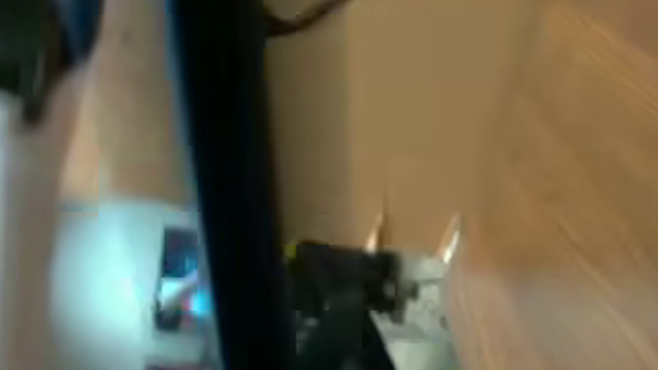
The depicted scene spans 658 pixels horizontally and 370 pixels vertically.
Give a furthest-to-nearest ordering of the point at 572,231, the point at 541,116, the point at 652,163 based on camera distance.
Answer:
the point at 541,116 → the point at 572,231 → the point at 652,163

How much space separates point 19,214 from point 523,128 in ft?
2.015

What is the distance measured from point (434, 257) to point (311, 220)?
0.575 ft

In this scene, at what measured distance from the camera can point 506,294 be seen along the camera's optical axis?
2.287 ft

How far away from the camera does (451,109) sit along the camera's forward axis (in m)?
0.810

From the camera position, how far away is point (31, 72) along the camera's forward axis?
0.656 feet

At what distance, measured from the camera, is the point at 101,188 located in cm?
83.3

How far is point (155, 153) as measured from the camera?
81.9 centimetres

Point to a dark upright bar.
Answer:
(233, 253)

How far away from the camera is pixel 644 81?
1.721 ft

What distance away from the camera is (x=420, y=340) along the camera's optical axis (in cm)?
309.5

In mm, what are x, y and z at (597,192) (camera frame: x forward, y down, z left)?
(560, 6, -234)

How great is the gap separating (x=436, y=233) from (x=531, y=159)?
0.211m

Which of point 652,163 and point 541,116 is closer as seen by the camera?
point 652,163

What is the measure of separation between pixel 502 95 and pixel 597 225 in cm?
29.2

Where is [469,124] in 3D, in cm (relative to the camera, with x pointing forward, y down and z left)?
(81.8, -7.4, -17.5)

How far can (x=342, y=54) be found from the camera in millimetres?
780

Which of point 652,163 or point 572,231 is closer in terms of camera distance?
point 652,163
